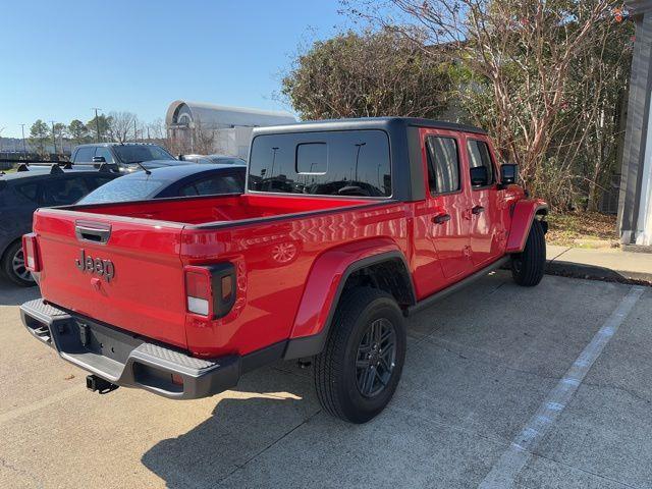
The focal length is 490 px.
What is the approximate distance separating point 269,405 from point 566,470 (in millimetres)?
1864

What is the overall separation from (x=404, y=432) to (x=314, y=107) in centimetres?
1240

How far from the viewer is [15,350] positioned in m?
4.50

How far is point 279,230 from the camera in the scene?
2496 millimetres

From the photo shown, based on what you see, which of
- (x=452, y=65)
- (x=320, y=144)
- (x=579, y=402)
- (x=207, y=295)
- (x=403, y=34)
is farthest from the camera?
(x=452, y=65)

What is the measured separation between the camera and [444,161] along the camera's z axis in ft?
13.4

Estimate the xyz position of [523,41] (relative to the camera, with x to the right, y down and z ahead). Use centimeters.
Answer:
(361, -373, 904)

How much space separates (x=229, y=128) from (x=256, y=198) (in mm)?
37203

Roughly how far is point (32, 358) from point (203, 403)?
193 cm

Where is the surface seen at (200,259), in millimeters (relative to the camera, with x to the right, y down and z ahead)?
(-571, 67, 2236)

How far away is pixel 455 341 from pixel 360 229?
1.92 meters

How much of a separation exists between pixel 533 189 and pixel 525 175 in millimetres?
682

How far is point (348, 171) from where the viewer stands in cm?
386

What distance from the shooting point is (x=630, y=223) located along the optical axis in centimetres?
752

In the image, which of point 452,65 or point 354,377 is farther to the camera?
point 452,65

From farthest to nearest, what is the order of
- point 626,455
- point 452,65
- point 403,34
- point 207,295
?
point 452,65 → point 403,34 → point 626,455 → point 207,295

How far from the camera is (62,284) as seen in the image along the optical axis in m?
3.02

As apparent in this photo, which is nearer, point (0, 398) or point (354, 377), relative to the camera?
point (354, 377)

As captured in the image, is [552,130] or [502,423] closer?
[502,423]

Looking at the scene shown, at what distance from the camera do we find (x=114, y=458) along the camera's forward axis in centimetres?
286

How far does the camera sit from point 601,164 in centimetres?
1038

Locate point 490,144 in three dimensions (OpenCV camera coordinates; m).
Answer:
(1.69, -1.03, 5.07)

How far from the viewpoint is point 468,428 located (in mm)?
3070
